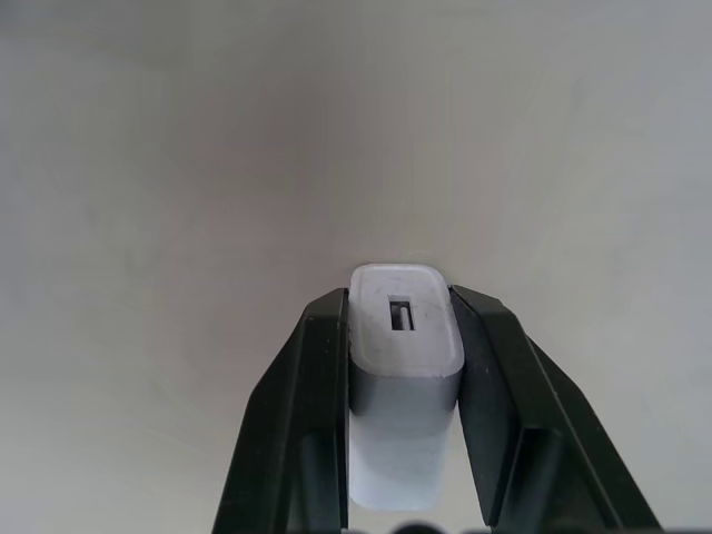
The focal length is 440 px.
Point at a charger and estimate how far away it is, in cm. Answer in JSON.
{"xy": [404, 378], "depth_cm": 7.8}
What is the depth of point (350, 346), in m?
0.083
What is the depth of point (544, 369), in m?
0.069
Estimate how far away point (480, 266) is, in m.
0.107
